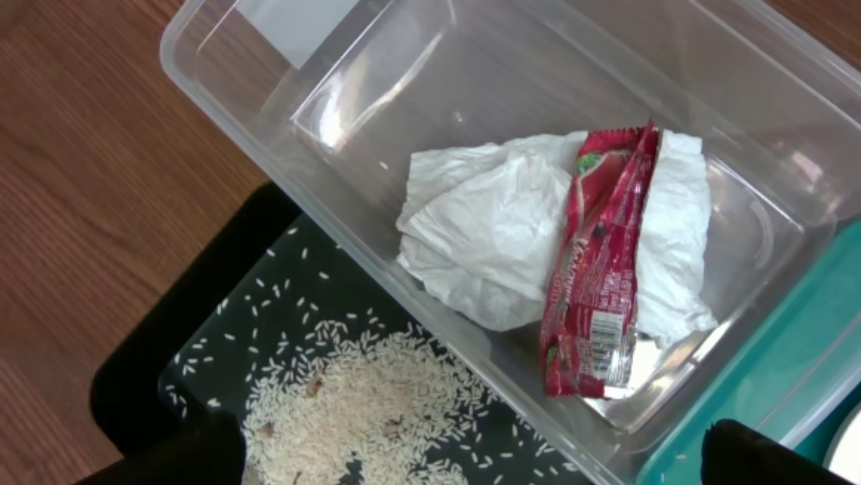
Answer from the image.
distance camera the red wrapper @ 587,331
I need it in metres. That's 0.239 metres.
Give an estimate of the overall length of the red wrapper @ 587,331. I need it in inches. Roughly 5.0 inches.
